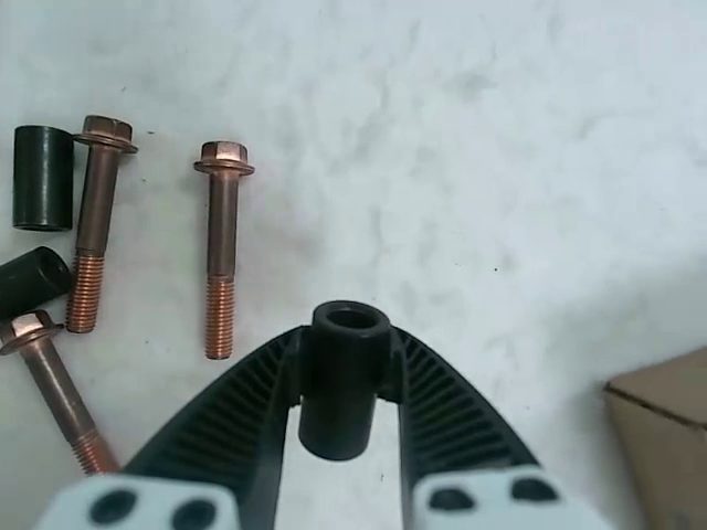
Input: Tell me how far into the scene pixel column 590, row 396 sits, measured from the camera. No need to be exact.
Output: Around 7 in.
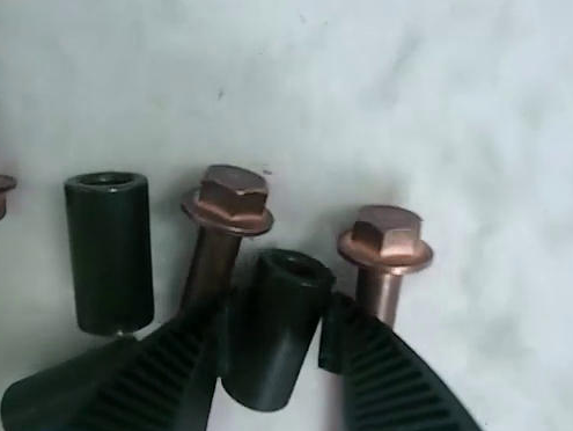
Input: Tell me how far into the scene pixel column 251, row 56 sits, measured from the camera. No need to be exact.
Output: Around 4 in.
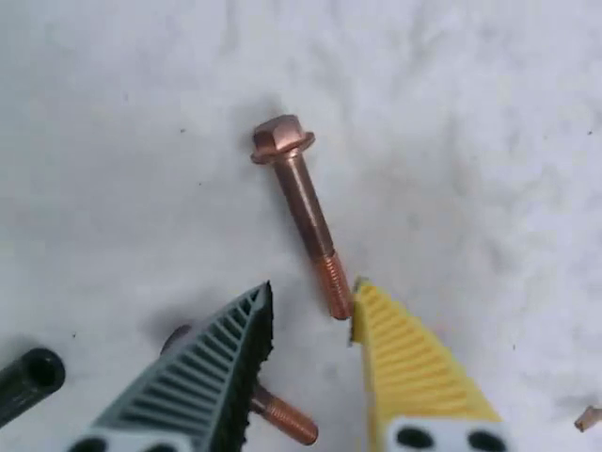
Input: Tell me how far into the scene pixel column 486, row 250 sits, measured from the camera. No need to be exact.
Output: Around 6 in.
